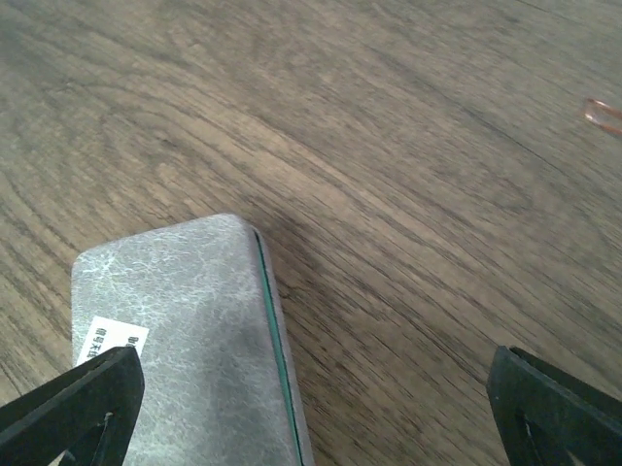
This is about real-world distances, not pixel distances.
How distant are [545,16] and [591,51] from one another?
0.100 ft

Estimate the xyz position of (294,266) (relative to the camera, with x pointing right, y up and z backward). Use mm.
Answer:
(-6, -14, -163)

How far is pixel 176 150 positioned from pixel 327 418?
139mm

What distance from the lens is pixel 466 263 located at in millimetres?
157

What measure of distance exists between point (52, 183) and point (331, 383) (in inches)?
6.44

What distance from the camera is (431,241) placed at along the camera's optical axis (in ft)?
0.530

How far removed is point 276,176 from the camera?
0.583 feet

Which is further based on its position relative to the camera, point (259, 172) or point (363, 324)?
point (259, 172)

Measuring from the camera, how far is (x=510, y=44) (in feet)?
0.632

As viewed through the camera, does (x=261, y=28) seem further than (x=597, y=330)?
Yes

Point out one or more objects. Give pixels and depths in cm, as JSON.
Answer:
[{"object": "case", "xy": [185, 321], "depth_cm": 12.3}]

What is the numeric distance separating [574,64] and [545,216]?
0.086 meters

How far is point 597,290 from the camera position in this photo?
0.150 metres

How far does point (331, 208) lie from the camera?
17.0 centimetres

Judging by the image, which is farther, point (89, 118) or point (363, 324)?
point (89, 118)

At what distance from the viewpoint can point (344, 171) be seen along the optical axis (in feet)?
0.577

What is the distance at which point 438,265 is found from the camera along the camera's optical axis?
0.519 ft

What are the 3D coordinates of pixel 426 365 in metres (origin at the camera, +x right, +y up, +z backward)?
(0.045, -0.051, -0.146)
